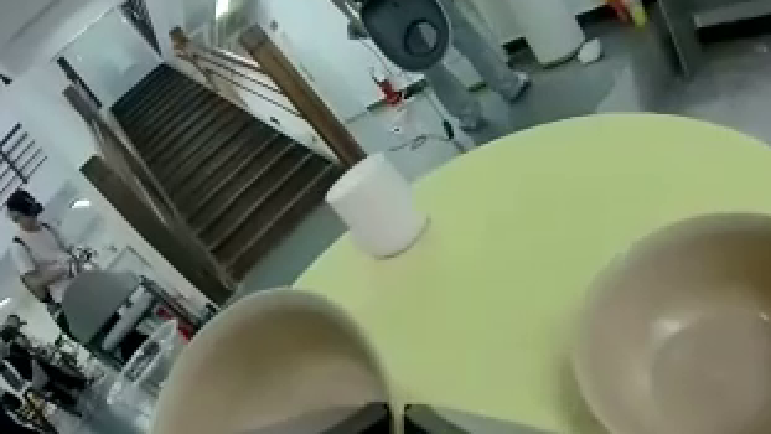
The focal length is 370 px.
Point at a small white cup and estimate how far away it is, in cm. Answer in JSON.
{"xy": [375, 204], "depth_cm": 39.3}
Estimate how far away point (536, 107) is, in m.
1.61
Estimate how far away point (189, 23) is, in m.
4.08
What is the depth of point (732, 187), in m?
0.20
